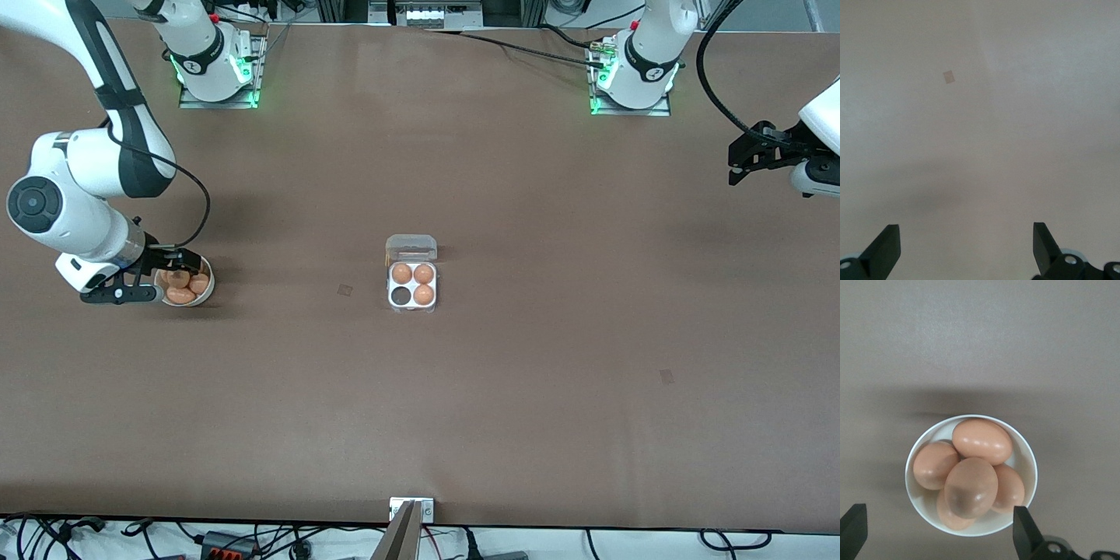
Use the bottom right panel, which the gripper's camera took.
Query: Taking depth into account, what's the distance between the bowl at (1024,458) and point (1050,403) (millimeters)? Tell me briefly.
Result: roughly 64 mm
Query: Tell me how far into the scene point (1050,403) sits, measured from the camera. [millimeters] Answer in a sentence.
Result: It's about 260 mm away.
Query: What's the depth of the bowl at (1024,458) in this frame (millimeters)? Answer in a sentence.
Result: That's 243 mm.
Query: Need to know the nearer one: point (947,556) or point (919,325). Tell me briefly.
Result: Point (919,325).
